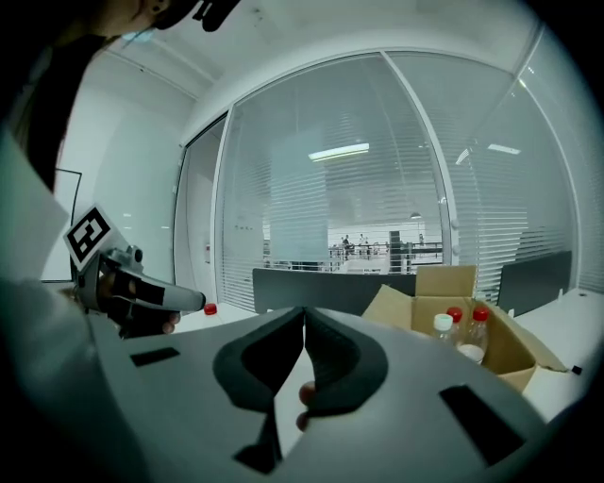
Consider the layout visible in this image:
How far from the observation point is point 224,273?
2.879 feet

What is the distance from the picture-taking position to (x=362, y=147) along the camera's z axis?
0.552m

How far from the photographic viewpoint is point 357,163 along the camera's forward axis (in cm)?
56.7

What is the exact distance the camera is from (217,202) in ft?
2.902

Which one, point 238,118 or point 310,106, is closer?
point 310,106

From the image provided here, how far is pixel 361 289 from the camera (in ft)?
1.601

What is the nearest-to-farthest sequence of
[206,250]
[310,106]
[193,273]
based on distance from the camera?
[310,106], [193,273], [206,250]

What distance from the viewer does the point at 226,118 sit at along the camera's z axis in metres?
0.937

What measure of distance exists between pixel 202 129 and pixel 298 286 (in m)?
1.845

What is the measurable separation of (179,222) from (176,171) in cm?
65.0

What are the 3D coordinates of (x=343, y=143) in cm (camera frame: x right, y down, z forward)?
(18.7, -44.0, 58.9)

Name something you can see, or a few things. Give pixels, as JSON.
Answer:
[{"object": "box", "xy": [430, 304]}]

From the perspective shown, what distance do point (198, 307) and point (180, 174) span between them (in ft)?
6.530

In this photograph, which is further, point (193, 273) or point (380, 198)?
point (193, 273)

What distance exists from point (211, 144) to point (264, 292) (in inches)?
104.84

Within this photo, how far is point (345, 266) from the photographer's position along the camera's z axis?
0.589 m

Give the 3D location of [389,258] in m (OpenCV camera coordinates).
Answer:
(0.342, 0.083, 0.514)

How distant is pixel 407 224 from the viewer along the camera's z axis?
1.596 feet
